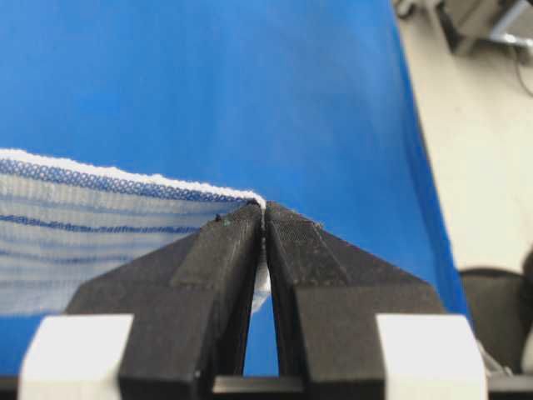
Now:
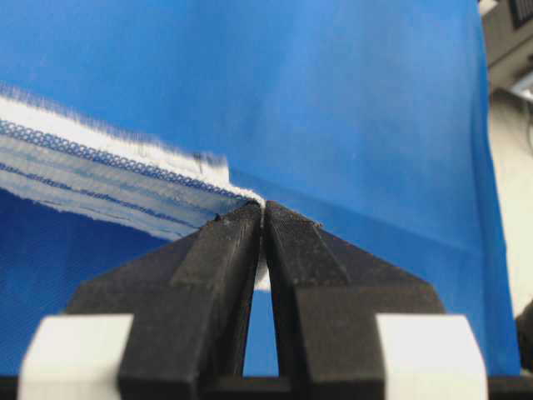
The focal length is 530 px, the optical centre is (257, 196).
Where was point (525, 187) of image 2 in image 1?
[527, 128]
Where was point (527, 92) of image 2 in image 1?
[506, 34]
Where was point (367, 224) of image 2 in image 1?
hidden
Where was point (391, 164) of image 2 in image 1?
[329, 188]
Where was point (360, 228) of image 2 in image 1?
hidden
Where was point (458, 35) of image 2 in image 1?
[378, 43]
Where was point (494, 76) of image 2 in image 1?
[469, 29]
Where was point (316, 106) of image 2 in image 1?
[249, 155]
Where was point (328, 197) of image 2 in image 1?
hidden
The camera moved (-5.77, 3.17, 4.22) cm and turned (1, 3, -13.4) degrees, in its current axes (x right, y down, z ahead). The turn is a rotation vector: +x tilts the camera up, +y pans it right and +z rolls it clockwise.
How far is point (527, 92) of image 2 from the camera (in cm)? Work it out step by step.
Same point in image 1: (506, 34)
Lens distortion: small
Without the rotation = (506, 34) rotated by (-1, -3, 13.4) degrees = (501, 105)
Shift in x = 501 − 527 = -26 px
Pixels from centre = 501 − 257 = 244 px
Depth = (focal length × move right − pixels from centre × move ahead) ÷ shift = (530 × (-5.77) − 244 × 4.22) ÷ (-26) = (-3058.1 − 1029.68) ÷ (-26) = -4087.78 ÷ (-26) = 157.2 cm
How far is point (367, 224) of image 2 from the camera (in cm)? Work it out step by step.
Same point in image 1: hidden, so can't triangulate
Estimated depth ≈ 32.2 cm
